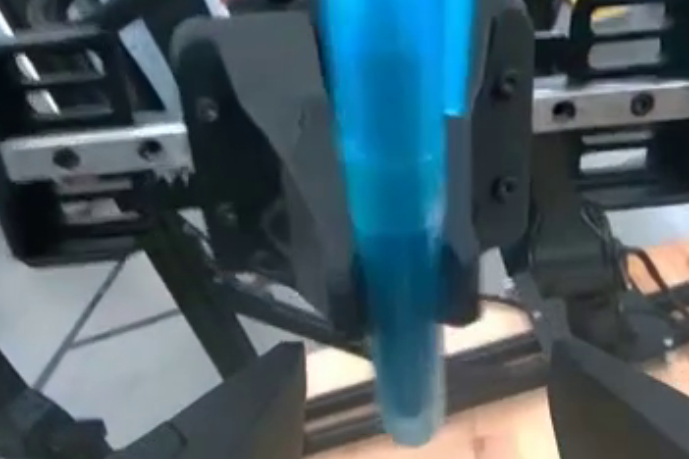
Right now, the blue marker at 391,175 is 48 millimetres from the gripper tips.
